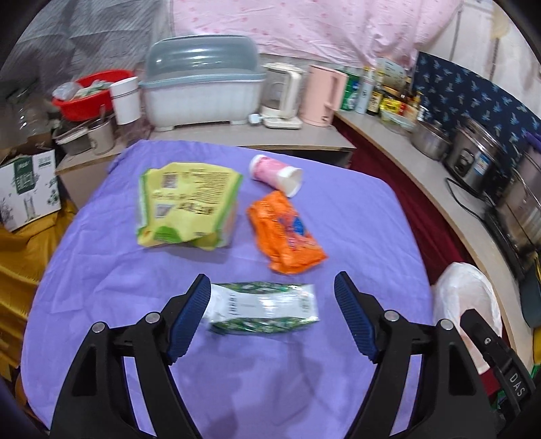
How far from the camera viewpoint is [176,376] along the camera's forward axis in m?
0.16

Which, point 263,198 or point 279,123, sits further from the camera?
point 279,123

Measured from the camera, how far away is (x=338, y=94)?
0.62 metres

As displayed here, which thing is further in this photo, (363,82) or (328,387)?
(363,82)

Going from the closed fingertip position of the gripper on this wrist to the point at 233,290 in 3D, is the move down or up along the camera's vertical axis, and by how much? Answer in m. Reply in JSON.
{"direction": "down", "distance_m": 0.041}

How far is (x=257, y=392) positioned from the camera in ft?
0.55

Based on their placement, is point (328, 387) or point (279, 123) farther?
point (279, 123)

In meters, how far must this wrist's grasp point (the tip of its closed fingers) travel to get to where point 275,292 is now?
0.10

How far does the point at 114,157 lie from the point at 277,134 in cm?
52.2

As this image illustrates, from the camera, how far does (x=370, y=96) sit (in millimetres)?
780

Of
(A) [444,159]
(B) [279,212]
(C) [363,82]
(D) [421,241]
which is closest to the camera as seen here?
(B) [279,212]

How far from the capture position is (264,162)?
0.36 meters

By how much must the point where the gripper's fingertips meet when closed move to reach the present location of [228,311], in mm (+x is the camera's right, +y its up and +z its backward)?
(-43, -58, -62)

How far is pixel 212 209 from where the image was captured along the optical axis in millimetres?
232

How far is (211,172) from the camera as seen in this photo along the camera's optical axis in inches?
10.20

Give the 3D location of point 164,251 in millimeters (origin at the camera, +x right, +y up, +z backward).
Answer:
(-151, -46, -264)

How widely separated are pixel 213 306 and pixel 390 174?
0.70m

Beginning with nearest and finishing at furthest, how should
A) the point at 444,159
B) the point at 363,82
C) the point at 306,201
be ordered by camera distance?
the point at 306,201, the point at 444,159, the point at 363,82

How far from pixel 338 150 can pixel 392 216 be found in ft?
1.15

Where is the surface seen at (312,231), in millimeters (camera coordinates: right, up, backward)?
(68, -20, -338)

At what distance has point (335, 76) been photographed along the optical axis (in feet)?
1.93

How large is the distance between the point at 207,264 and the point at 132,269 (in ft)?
0.36

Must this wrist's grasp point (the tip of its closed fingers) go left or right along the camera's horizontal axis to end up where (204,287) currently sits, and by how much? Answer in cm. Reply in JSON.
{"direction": "left", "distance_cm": 3.4}

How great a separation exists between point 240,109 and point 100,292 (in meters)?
0.62

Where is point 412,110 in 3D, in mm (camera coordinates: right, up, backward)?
(735, 570, -786)

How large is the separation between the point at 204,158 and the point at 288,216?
23.0cm

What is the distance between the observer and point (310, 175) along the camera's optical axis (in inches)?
17.66
